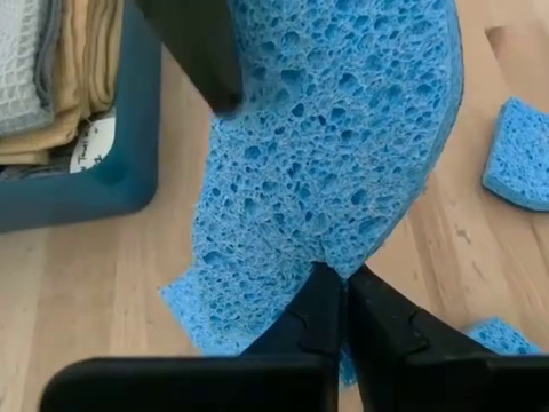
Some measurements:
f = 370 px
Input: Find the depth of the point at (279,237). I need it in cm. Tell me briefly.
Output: From the lens, the point at (279,237) is about 10.6cm away.
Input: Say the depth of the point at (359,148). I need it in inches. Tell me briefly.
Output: The point at (359,148) has a depth from the camera of 3.6in.
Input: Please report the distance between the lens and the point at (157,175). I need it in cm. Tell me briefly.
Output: From where the picture was taken, the point at (157,175) is about 26.0cm away.
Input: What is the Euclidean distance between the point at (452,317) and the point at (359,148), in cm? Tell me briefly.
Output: Between the point at (452,317) and the point at (359,148), the distance is 15.5cm.
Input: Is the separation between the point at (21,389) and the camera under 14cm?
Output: No.
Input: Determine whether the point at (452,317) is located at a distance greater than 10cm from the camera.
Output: Yes.
